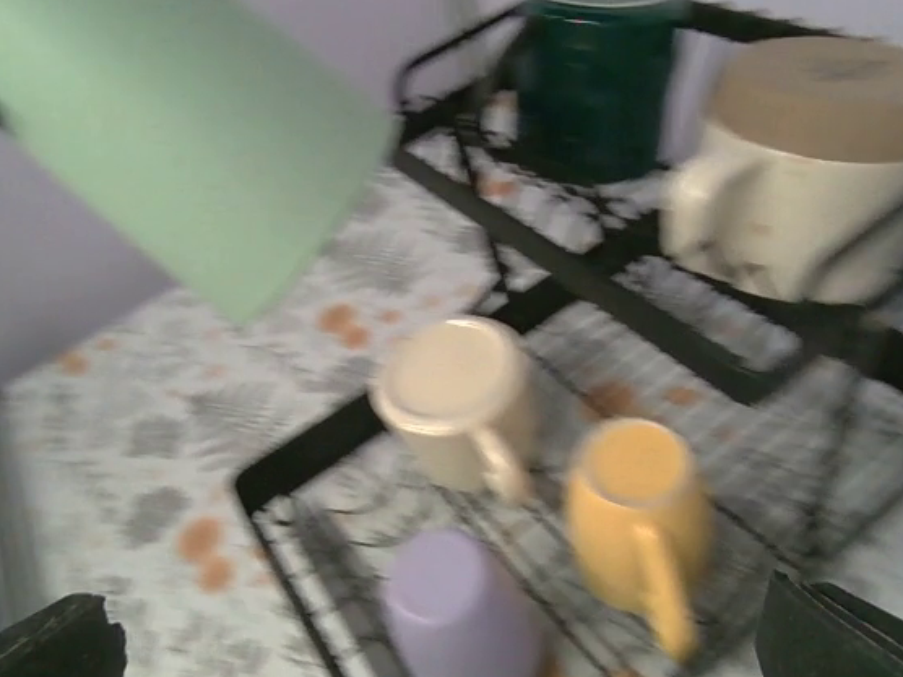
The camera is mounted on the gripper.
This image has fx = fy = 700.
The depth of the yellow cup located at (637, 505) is 0.340 m.
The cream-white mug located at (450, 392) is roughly 0.106 m across.
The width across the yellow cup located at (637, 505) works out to 0.074 m.
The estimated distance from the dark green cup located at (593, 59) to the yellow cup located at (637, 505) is 0.218 m.
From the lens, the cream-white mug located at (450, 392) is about 0.445 m away.
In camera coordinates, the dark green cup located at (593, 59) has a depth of 0.336 m.
